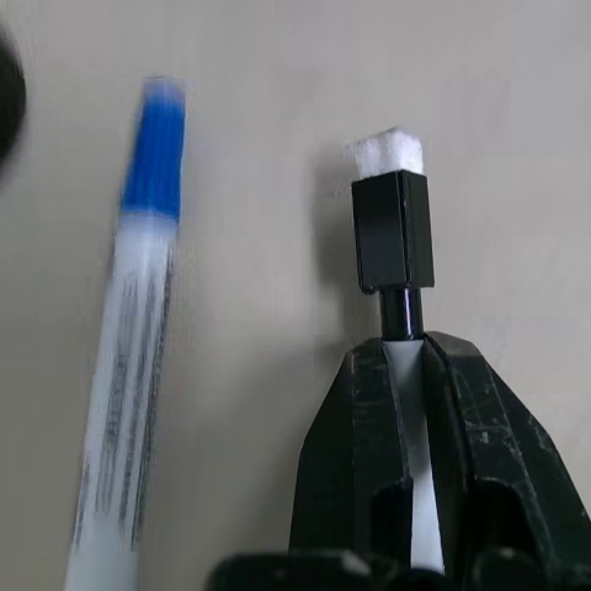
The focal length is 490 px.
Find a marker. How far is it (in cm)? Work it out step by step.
Location: (120, 431)
Endpoints: (102, 333), (163, 341)
Apparent span = √((163 − 102)² + (341 − 333)²) = 62 px
True span ≈ 1.5 cm
Depth = focal length × true span / apparent span = 490 × 1.5 / 62 = 11.9 cm
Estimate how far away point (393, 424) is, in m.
0.07
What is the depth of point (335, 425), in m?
0.07
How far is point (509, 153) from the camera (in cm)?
13.1
